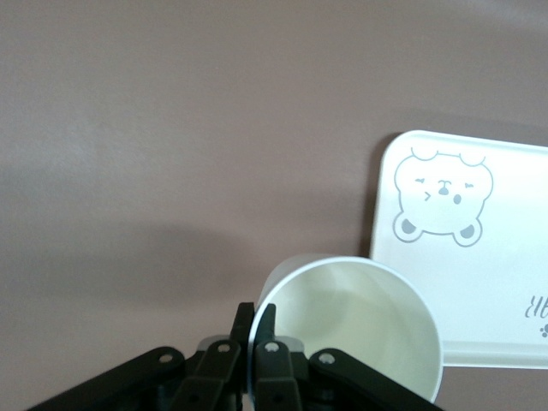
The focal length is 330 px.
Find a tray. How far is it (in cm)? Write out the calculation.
Location: (461, 224)
Endpoints: (459, 136), (459, 366)
Apparent size = 366 - 136 = 230 px
Real size ≈ 22.6 cm
Depth = focal length * real size / apparent size = 330 * 22.6 / 230 = 32.4 cm
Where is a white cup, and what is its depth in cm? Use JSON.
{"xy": [351, 304], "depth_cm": 19.9}
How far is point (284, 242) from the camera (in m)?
0.30
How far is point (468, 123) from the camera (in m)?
0.32
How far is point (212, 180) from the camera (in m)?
0.29
